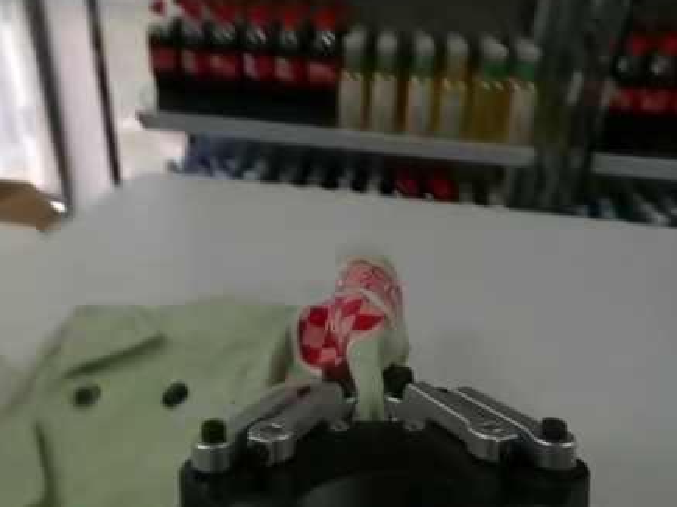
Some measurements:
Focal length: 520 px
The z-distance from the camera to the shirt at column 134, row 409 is 31.3 cm.
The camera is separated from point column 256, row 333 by 37.0 cm.
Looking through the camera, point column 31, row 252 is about 47.0 cm away.
